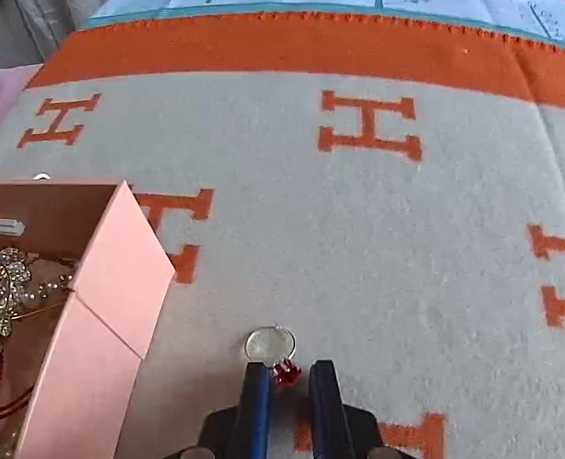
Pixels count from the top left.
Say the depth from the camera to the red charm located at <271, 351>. 13.2 centimeters
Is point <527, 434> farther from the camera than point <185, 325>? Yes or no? no
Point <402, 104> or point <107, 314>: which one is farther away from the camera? point <402, 104>
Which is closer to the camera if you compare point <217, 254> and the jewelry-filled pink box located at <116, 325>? the jewelry-filled pink box located at <116, 325>
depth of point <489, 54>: 22.5 centimeters
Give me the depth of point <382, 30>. 24.3 centimeters
